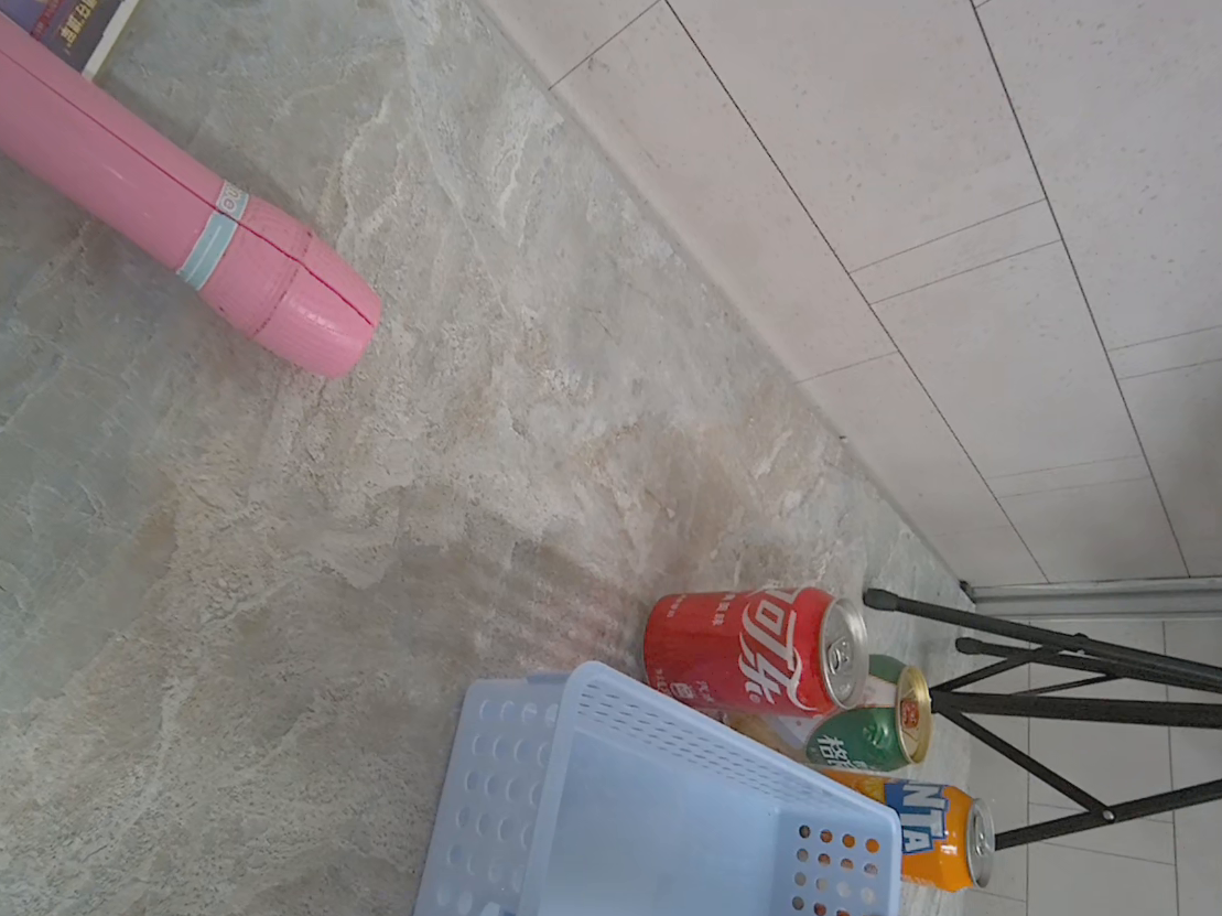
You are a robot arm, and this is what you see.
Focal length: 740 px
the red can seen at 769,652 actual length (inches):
4.6
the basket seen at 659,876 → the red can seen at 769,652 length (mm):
147
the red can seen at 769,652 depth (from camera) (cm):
37.4
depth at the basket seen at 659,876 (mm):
427
